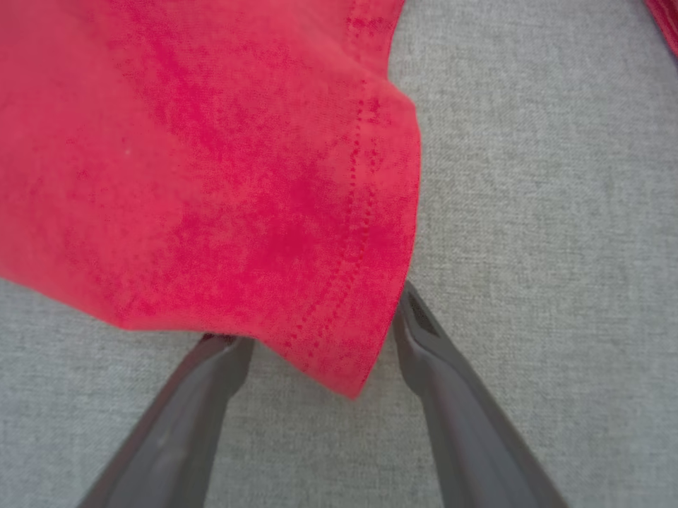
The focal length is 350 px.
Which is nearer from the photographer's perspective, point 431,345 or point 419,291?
point 431,345

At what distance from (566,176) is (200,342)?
0.117m

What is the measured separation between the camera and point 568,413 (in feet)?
0.318

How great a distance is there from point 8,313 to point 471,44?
17.0 cm

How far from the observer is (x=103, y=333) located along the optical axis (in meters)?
0.097

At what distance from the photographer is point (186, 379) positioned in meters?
0.072

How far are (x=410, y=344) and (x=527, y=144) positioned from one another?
77 millimetres

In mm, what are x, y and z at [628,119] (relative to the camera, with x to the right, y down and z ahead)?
(97, -45, 114)

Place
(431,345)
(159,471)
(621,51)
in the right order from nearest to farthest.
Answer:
(159,471) → (431,345) → (621,51)

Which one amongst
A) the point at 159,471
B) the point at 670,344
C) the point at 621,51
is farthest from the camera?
the point at 621,51

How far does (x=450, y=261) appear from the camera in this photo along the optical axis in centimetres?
10.2

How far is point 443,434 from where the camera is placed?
0.068 m

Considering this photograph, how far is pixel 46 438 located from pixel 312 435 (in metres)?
0.074

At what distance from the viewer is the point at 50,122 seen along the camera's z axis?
0.091 meters

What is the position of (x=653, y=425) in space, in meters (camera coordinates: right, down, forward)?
(0.091, 0.050, 0.097)

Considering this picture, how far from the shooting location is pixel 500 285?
102 mm

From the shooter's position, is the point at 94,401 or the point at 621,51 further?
the point at 621,51

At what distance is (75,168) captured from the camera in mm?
91

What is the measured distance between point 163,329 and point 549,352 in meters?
0.107

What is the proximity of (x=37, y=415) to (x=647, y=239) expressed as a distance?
0.615 feet

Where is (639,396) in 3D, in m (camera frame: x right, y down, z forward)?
(0.087, 0.041, 0.098)

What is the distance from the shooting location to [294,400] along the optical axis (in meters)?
0.094

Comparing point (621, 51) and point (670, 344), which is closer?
point (670, 344)
